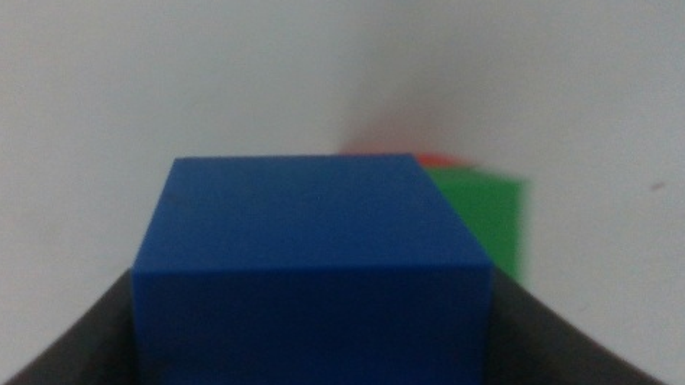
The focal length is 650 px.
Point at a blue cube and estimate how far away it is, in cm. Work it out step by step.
Pixel: (312, 268)
Edge pixels: (133, 280), (490, 280)
Size in the image = 490 - 133 = 357 px
Real size: about 5.5 cm
Depth = focal length * real size / size in the image = 650 * 5.5 / 357 = 10.0 cm
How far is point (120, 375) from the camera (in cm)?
9.2
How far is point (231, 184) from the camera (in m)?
0.147
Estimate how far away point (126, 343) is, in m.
0.095
